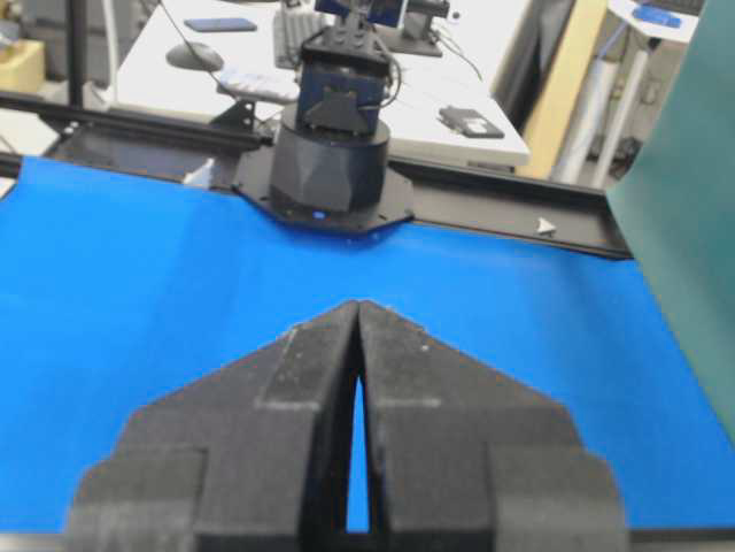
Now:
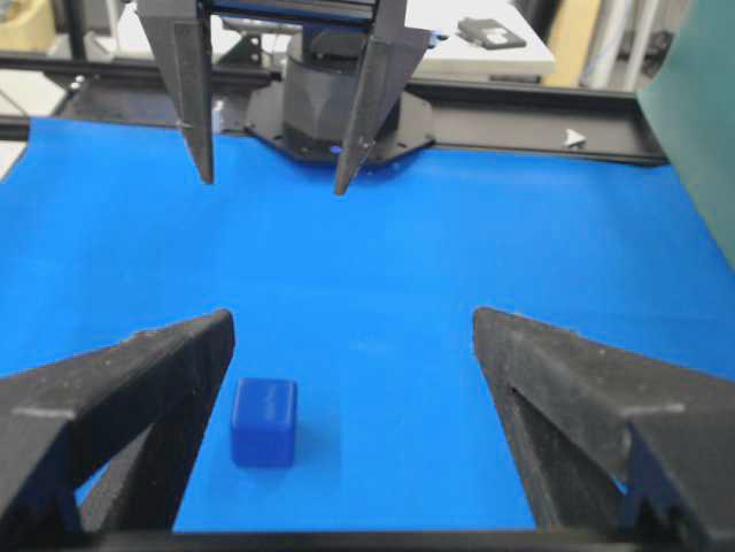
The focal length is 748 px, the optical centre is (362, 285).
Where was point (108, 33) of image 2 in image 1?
[106, 85]
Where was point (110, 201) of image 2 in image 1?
[95, 244]
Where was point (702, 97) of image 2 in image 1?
[666, 199]
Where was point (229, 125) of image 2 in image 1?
[217, 183]
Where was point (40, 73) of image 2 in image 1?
[36, 115]
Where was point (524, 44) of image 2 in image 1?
[502, 135]
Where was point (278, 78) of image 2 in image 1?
[269, 143]
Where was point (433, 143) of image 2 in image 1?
[412, 218]
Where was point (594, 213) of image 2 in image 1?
[560, 298]
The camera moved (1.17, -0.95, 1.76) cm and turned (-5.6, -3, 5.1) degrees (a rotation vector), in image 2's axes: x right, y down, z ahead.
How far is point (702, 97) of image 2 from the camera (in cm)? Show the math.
Match in image 1: (666, 199)
Lens distortion: small
With the camera's turn undone = (666, 199) rotated by (5.6, 3, -5.1) degrees = (706, 91)
Disparity in y = 91 - 97 = -6 px, too small to triangulate
Depth by eye ≈ 73.6 cm
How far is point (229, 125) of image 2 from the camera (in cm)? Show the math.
Match in image 1: (217, 183)
Lens distortion: small
With the camera's turn undone = (217, 183) rotated by (5.6, 3, -5.1) degrees = (243, 120)
Disparity in x = 243 - 229 = 14 px
Pixels from centre = 243 - 362 = -119 px
Depth = (focal length * move right - pixels from centre * move ahead) / disparity = (748 * 1.17 - (-119) * 1.76) / 14 = (875.16 - (-209.44)) / 14 = 1084.6 / 14 = 77.5 cm
